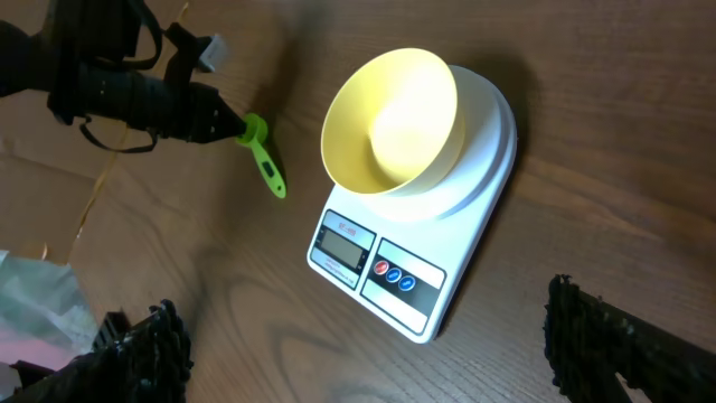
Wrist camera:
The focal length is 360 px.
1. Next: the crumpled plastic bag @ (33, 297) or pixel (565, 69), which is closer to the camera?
I'd say pixel (565, 69).
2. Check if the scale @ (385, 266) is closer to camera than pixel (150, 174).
Yes
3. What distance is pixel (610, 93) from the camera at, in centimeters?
26.3 cm.
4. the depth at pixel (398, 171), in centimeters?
Estimated at 30.1 cm.
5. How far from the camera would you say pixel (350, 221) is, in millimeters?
Estimated at 343 mm.
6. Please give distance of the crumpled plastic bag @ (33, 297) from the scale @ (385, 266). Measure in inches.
About 37.7 in.
